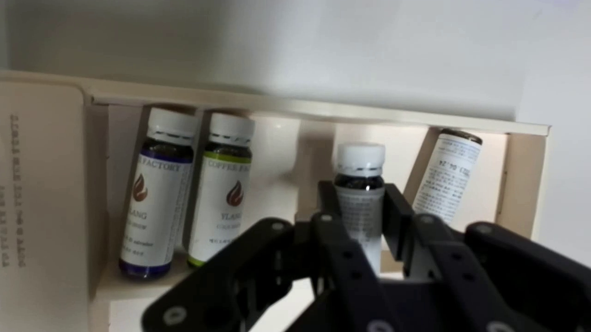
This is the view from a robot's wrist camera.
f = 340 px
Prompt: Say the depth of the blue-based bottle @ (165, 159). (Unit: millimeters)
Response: 150 mm

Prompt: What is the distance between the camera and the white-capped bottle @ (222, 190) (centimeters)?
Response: 15.9 cm

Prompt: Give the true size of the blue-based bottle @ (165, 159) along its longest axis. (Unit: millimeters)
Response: 78 mm

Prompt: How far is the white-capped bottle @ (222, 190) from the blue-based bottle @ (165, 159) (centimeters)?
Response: 2.9 cm

